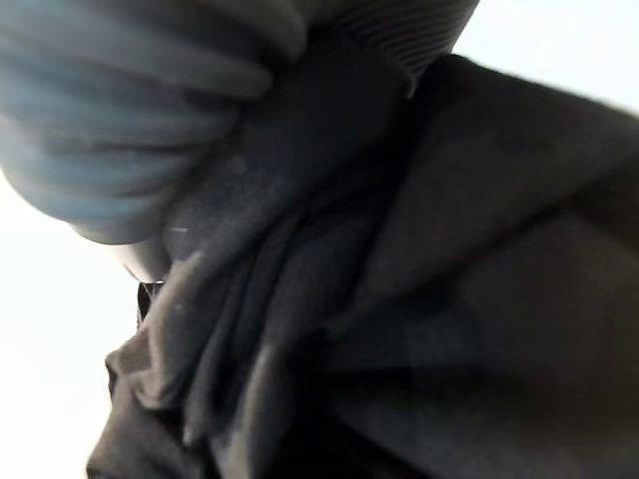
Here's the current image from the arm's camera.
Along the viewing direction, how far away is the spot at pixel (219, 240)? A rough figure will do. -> approximately 70 millimetres
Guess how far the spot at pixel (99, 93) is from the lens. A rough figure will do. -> approximately 66 millimetres
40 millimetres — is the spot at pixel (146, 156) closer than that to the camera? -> no
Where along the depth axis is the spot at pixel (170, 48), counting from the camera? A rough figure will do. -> approximately 60 millimetres
